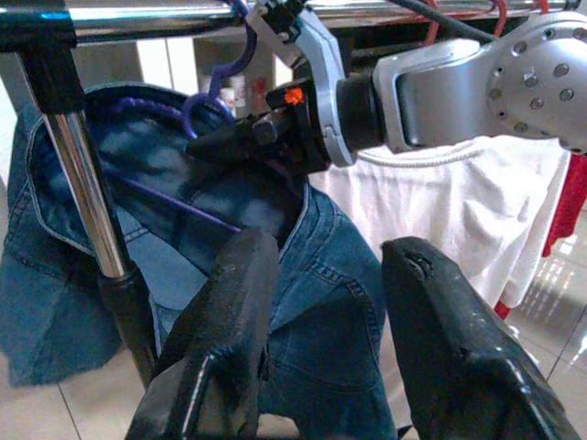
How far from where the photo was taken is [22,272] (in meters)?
0.309

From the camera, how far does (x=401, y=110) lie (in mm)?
213

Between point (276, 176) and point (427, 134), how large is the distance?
12.4 centimetres

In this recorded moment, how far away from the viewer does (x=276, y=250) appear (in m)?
0.100

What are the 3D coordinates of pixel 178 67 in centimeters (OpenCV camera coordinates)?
(-25.0, -32.5, 78.1)

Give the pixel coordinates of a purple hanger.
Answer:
[215, 95]

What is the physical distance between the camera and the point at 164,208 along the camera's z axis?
12.66 inches

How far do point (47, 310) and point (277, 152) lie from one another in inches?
9.68

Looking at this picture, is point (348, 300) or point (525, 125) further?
point (348, 300)

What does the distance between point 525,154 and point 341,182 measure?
0.806 feet

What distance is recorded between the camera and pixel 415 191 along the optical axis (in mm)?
441

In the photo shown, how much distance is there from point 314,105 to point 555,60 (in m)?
0.123

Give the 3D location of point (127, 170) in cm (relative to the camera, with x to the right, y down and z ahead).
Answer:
(-13.9, -4.1, 30.5)

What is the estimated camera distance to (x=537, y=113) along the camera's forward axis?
0.620 feet

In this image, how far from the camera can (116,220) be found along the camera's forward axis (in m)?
0.247

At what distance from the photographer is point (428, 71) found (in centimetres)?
19.7

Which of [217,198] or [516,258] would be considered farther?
[516,258]

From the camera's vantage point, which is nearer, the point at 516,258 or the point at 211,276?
the point at 211,276
